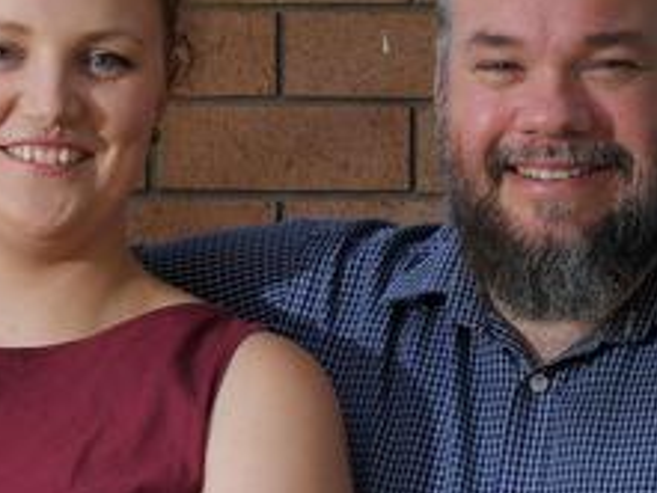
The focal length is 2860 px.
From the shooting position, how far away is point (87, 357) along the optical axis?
2641mm

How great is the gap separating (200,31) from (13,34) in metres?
0.33

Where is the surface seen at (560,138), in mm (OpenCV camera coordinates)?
(225, -105, 2787)

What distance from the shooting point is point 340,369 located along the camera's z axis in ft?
9.38

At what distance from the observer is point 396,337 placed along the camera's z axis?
2.86m

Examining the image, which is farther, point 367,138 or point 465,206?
point 367,138

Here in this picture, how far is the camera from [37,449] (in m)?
2.57

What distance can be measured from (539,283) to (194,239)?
0.43 m

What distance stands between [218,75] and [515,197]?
1025 millimetres

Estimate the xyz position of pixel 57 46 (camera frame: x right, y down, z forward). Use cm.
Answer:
(-24, -18, 257)

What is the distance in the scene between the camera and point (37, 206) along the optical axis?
257 cm

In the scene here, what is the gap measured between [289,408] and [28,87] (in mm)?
371

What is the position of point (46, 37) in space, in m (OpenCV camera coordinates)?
(-0.25, -0.19, 2.57)

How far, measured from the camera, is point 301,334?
9.53ft

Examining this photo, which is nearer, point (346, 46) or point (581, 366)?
point (581, 366)

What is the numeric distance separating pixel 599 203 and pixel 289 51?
1049 millimetres

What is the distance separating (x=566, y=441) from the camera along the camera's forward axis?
2719 millimetres

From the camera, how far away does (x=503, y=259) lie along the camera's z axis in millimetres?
2806

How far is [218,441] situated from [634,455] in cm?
41

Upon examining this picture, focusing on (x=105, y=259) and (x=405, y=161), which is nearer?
(x=105, y=259)

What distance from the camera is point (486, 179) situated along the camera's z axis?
9.29 ft
